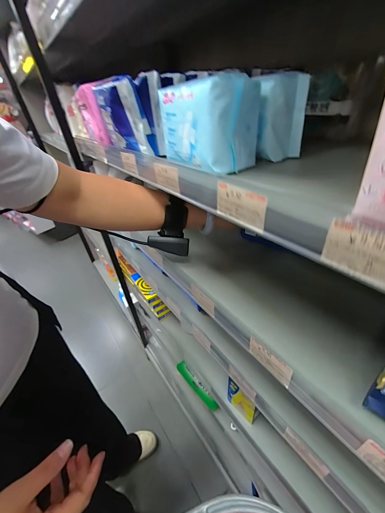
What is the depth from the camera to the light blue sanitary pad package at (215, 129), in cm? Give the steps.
Edge pixels: (218, 72), (218, 174)
Physical size across the line of sight ≈ 11.7 cm
Size in the image = 174 - 72 = 102 px
Focal length ≈ 230 px
Depth = focal length · physical size / size in the image = 230 · 11.7 / 102 = 26.4 cm
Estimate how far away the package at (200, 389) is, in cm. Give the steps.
Edge pixels: (178, 363), (216, 410)
Physical size across the line of sight ≈ 17.8 cm
Size in the image = √((216 - 178)² + (410 - 363)²) = 60 px
Depth = focal length · physical size / size in the image = 230 · 17.8 / 60 = 68.2 cm
